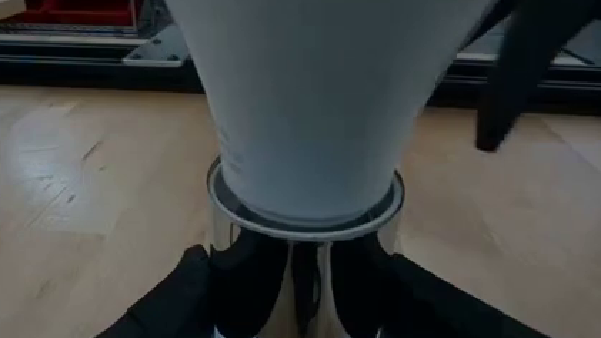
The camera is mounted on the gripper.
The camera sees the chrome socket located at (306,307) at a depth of 8.5 centimetres.
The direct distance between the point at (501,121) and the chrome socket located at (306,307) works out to 4.9 centimetres.
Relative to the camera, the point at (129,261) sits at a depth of 18.3 centimetres.
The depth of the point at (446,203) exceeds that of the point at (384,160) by 16.9 centimetres.
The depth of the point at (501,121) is 8.7 centimetres.
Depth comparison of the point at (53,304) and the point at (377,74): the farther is the point at (53,304).
